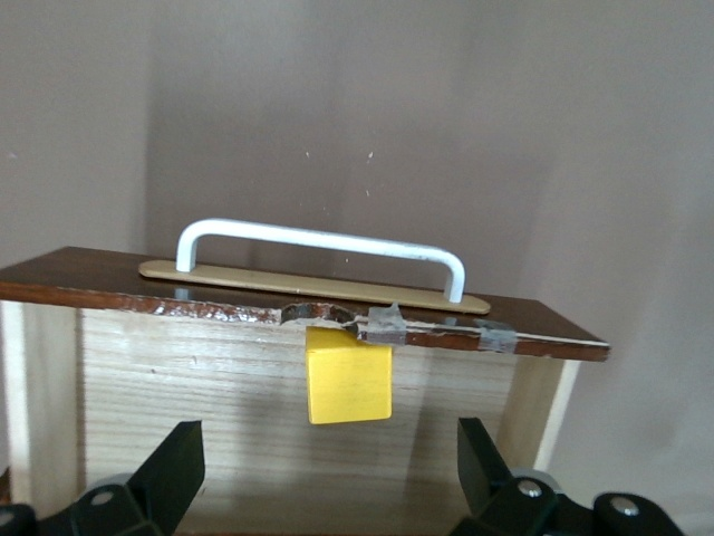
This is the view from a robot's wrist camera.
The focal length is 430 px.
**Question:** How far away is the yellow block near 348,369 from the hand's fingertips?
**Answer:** The gap is 7.3 cm.

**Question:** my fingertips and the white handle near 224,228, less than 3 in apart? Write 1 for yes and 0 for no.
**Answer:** 0

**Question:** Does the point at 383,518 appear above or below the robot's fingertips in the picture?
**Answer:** The point at 383,518 appears below the robot's fingertips in the picture.

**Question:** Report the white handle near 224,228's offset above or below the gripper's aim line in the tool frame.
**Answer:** Move 7.4 cm up.

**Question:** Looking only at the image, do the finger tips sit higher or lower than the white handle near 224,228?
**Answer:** In the image, the finger tips appear lower than the white handle near 224,228.

